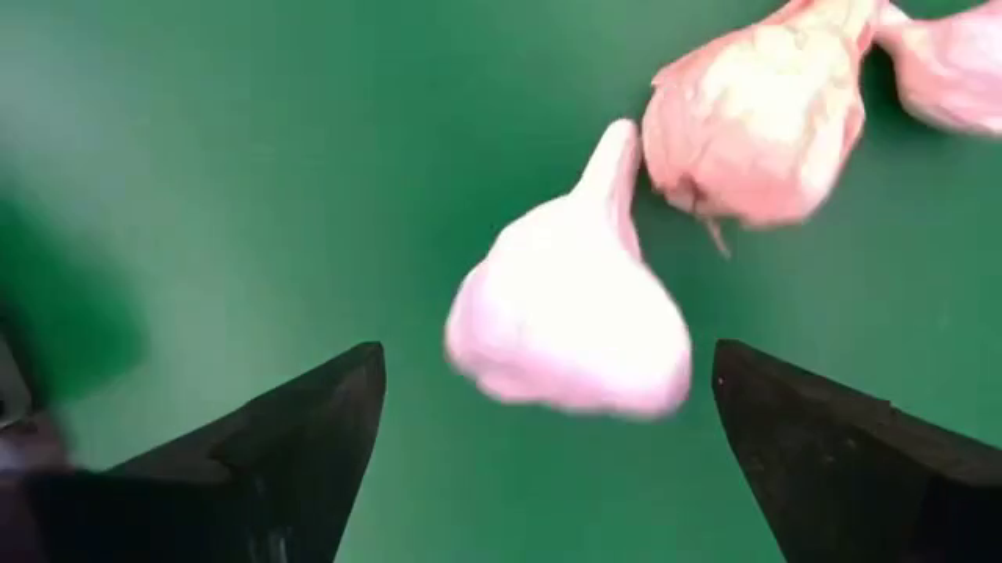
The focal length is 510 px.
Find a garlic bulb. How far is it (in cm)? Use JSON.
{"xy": [569, 333], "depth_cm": 10.3}
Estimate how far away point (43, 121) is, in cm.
16.9
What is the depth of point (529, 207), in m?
0.148
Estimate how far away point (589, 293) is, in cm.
10.6
